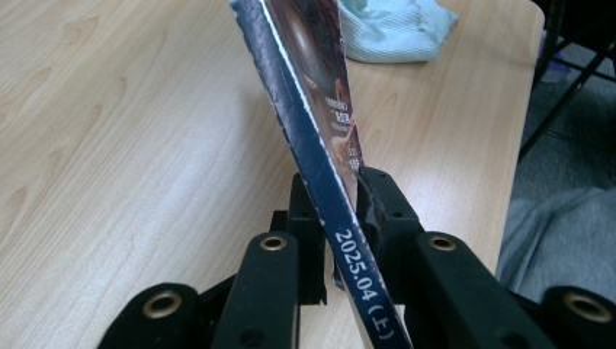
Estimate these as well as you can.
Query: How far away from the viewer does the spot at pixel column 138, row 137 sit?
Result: 10.3 inches
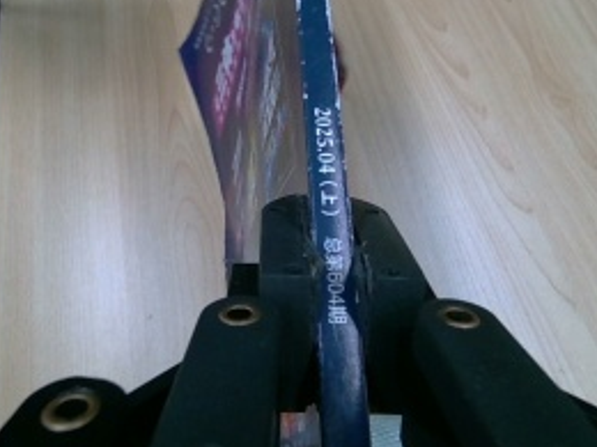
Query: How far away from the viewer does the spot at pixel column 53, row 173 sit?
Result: 13.9 inches
